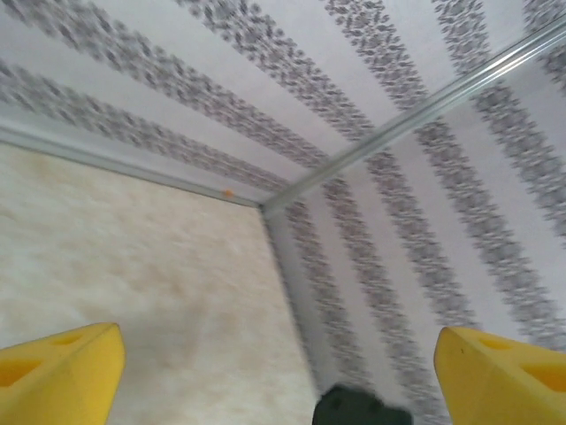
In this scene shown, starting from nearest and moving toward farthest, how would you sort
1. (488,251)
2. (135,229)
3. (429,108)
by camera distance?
(135,229) < (488,251) < (429,108)

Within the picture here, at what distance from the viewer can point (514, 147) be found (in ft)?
2.319

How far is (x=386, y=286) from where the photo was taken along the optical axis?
817 mm

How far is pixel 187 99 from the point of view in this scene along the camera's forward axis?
588 mm

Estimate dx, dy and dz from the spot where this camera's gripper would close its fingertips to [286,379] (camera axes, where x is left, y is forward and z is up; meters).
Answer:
(-0.018, 0.647, -0.316)

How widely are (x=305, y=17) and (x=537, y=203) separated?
56.2cm

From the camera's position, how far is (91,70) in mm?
483

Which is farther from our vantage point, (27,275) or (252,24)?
(252,24)

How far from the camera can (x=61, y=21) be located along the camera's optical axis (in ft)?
1.359

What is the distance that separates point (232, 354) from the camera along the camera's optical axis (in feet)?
2.141

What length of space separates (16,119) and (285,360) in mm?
666

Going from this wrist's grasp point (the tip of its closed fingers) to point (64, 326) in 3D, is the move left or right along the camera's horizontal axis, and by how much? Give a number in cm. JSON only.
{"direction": "left", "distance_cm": 27.7}

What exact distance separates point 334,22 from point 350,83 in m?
0.157

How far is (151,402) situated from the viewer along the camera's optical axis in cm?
49.1

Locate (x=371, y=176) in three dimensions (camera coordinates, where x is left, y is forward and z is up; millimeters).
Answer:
(-239, 877, 98)

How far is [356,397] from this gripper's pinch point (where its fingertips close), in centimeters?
19.9

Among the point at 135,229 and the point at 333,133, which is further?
the point at 333,133

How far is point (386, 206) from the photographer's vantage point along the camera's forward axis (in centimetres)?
84.5

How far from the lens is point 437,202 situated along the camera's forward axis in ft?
2.553

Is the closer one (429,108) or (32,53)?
(32,53)

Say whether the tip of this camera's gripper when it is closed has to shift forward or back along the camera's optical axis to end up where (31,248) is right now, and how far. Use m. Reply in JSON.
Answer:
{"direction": "forward", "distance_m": 0.364}

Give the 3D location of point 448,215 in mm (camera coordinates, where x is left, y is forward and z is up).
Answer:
(-377, 761, 0)

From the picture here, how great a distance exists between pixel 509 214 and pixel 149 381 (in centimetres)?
72.6

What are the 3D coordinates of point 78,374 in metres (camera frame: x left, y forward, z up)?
(0.043, 0.074, -0.034)

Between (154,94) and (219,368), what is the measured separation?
18.86 inches

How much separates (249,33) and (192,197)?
1.236ft

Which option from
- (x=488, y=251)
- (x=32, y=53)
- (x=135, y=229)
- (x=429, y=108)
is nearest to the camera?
(x=32, y=53)
